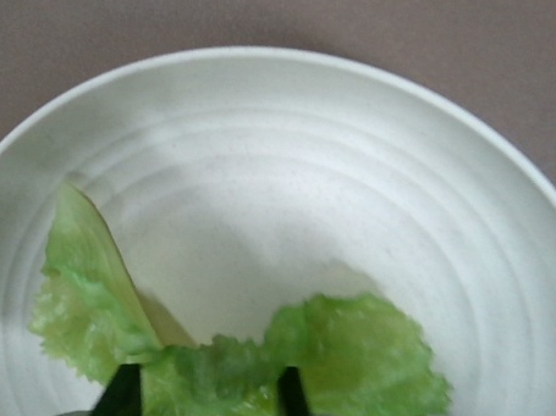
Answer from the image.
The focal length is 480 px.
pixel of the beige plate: x=332, y=150
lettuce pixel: x=332, y=359
